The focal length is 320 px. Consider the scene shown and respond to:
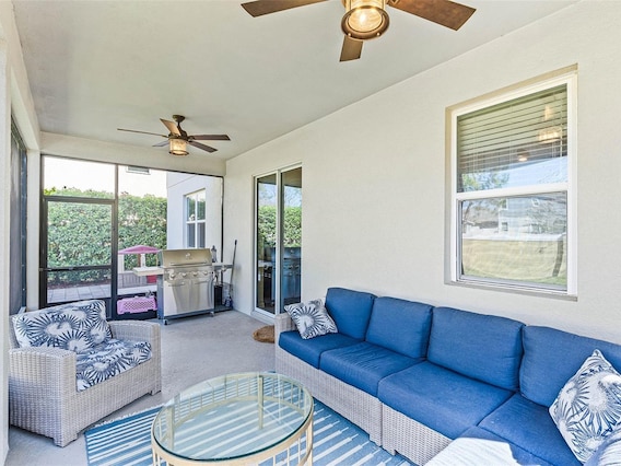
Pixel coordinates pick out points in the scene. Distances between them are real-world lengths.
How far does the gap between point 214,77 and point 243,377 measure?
8.69 ft

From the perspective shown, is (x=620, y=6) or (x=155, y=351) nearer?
(x=620, y=6)

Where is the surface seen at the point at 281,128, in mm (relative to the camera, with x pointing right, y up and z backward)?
(-398, 1477, -4596)

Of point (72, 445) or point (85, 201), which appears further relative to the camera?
point (85, 201)

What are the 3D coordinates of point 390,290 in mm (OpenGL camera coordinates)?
(810, -574, -3186)

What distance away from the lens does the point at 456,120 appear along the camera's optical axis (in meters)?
2.74

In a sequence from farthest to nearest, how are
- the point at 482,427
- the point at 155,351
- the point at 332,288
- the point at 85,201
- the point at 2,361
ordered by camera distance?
the point at 85,201 → the point at 332,288 → the point at 155,351 → the point at 2,361 → the point at 482,427

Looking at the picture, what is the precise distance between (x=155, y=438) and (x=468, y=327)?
201 cm

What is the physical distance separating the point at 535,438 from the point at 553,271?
116cm

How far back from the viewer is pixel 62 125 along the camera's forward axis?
456 centimetres

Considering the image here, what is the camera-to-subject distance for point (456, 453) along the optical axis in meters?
1.44

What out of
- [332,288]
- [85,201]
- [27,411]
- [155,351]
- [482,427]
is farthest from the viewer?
[85,201]

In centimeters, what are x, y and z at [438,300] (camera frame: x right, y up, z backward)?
(112, -58, -275)

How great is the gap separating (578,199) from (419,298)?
1421 millimetres

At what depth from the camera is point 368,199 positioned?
3.45 meters

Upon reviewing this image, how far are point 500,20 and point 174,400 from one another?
3318mm

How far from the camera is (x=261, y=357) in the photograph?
149 inches

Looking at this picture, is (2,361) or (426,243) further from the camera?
(426,243)

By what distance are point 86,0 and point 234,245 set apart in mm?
4522

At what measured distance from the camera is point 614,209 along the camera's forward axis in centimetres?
183

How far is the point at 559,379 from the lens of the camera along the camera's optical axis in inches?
68.2

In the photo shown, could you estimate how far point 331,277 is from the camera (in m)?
3.98

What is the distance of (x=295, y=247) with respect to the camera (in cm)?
500
